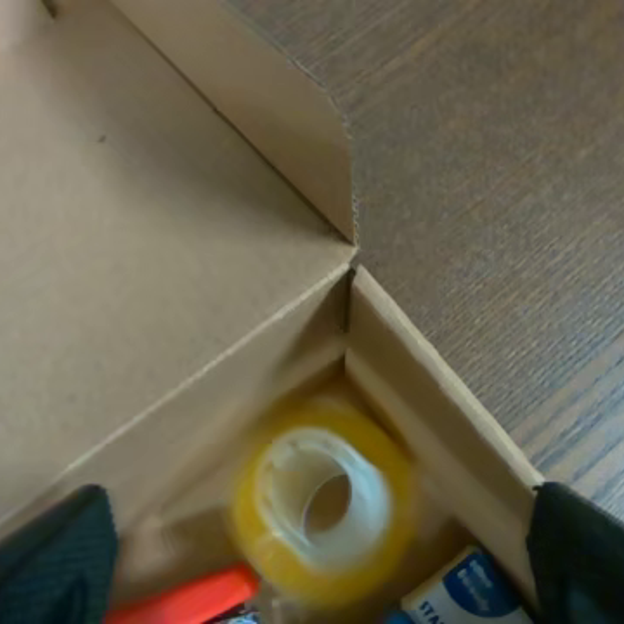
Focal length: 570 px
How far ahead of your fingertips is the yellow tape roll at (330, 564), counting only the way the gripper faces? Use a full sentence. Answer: Along the gripper's pointing direction, the yellow tape roll at (330, 564) lies ahead of the fingertips by 60 mm.
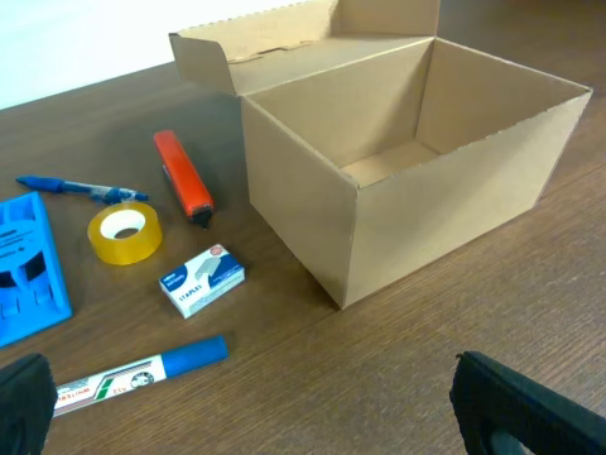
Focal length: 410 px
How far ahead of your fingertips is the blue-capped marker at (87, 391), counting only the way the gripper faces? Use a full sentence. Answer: Along the gripper's pointing direction, the blue-capped marker at (87, 391) lies ahead of the fingertips by 94 mm.
